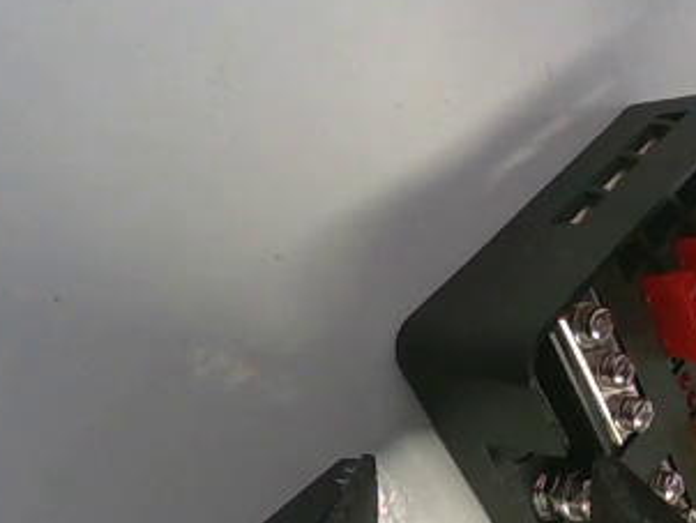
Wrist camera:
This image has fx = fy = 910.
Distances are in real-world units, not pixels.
(1) Please give distance of point column 58, row 125 from point column 339, row 5.
Solution: 5.0 cm
(2) How far is point column 381, row 411 from me, looking through this camera?
Solution: 15.6 cm
(3) I need to know which of point column 58, row 125 and point column 588, row 489 is farther from the camera.
Solution: point column 588, row 489
(4) Ranking point column 86, row 24 and point column 339, row 5 by distance from the camera, which comes out farther?
Solution: point column 339, row 5
